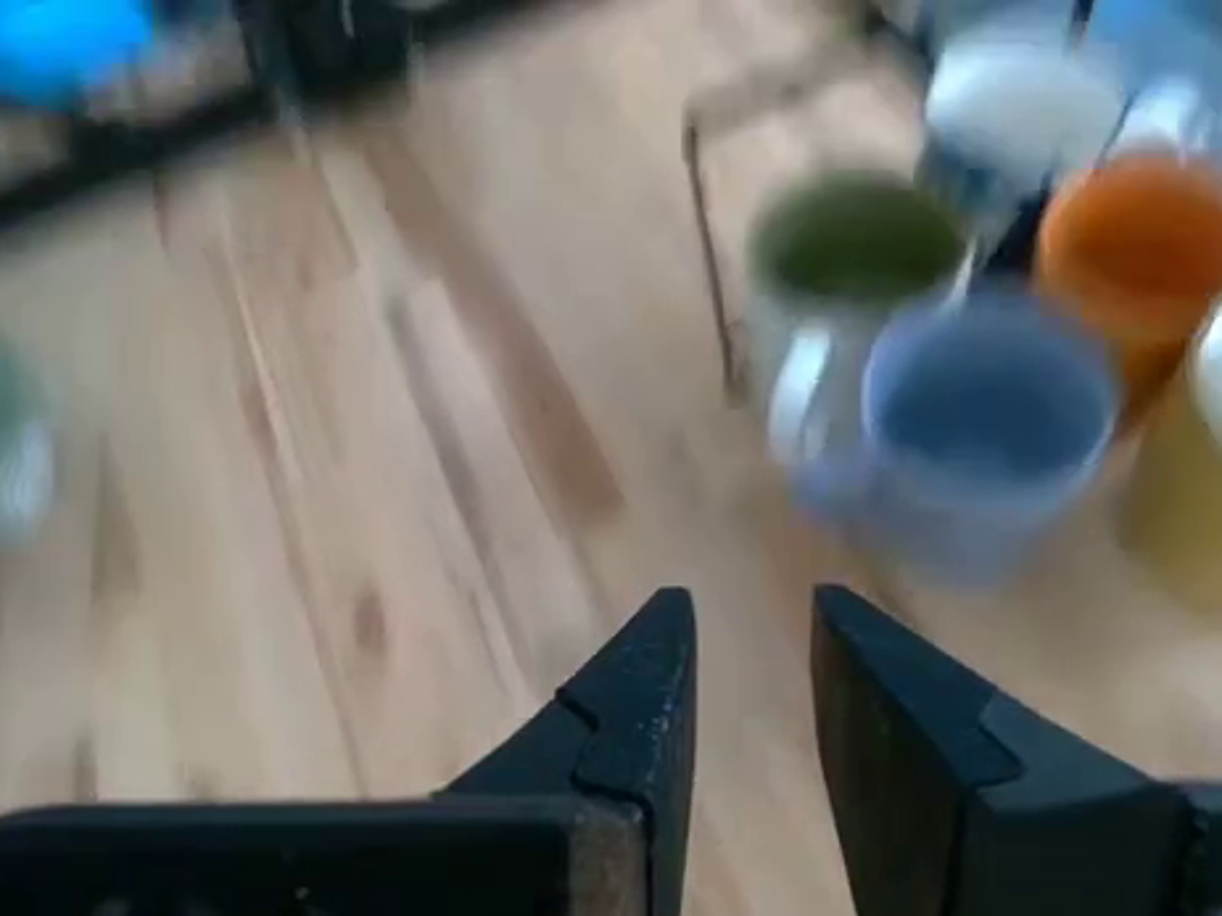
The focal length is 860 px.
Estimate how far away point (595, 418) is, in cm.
50.2
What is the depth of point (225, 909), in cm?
3.6
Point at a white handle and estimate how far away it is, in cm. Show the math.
Position in the image: (793, 421)
Opposite edges: (791, 466), (806, 324)
Size in pixels = √((806 - 791)² + (466 - 324)²) = 143 px
Actual size ≈ 5.9 cm
Distance from the camera = focal length × actual size / size in pixels = 860 × 5.9 / 143 = 35.5 cm
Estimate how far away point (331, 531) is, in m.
0.489
